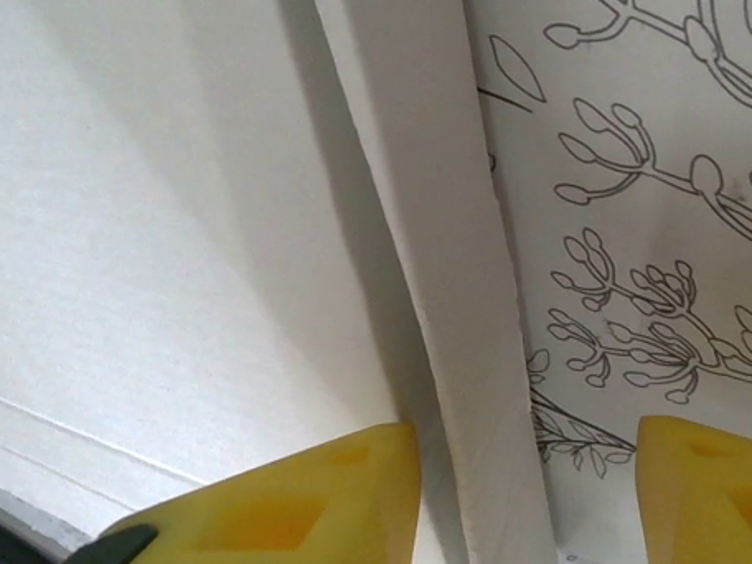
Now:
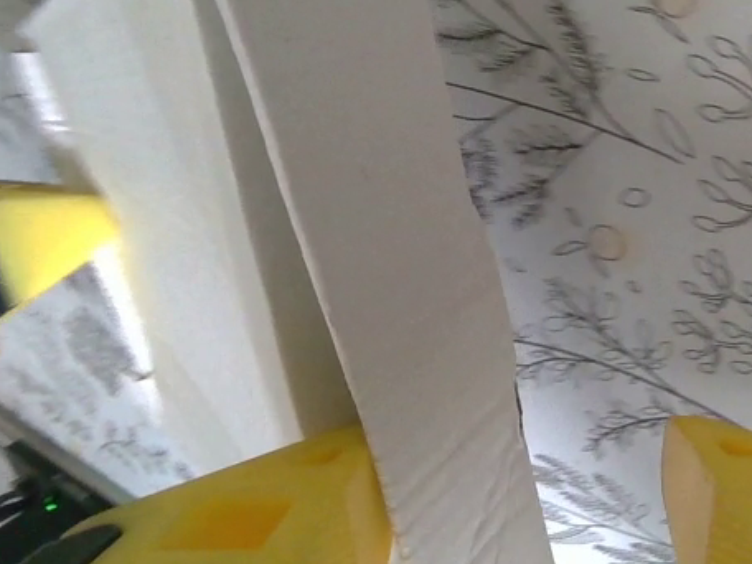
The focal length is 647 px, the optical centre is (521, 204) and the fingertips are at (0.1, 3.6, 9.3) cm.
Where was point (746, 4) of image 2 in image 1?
out of view
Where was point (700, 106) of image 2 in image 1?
[547, 26]
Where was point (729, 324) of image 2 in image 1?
[617, 325]
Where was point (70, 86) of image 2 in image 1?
out of view
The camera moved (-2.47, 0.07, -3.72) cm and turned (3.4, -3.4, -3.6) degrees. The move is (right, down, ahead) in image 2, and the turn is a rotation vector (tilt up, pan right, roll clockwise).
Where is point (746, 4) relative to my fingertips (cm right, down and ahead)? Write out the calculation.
In image 1: out of view, so can't triangulate
Depth ~ 11.3 cm
Right of the camera = (x - centre x) * depth / focal length = (746 - 521) * 11.3 / 647 = 3.9 cm
Down from the camera = (y - centre y) * depth / focal length = (4 - 204) * 11.3 / 647 = -3.5 cm
Offset = (right, down, depth) - fingertips = (3.9, -3.5, 11.3) - (0.1, 3.6, 9.3) = (3.8, -7.1, 2.0) cm
If I closed now, would that point be between the fingertips? no
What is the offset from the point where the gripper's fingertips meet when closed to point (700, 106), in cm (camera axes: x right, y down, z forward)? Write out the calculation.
In image 1: (547, 26)
Lens distortion: small
With the camera's turn undone = (547, 26) rotated by (-3.4, 3.4, 3.6) degrees = (595, 69)
Disparity in x = 595 - 700 = -105 px
Pixels from centre = 595 - 521 = 74 px
Depth = (focal length * move right - pixels from centre * move ahead) / disparity = (647 * (-2.47) - 74 * (-3.72)) / (-105) = (-1598.09 - (-275.28)) / (-105) = -1322.81 / (-105) = 12.6 cm
Right of the camera = (x - centre x) * depth / focal length = (700 - 521) * 12.6 / 647 = 3.5 cm
Down from the camera = (y - centre y) * depth / focal length = (106 - 204) * 12.6 / 647 = -1.9 cm
Offset = (right, down, depth) - fingertips = (3.5, -1.9, 12.6) - (0.1, 3.6, 9.3) = (3.4, -5.5, 3.3) cm
If I closed now, would that point be between the fingertips? no
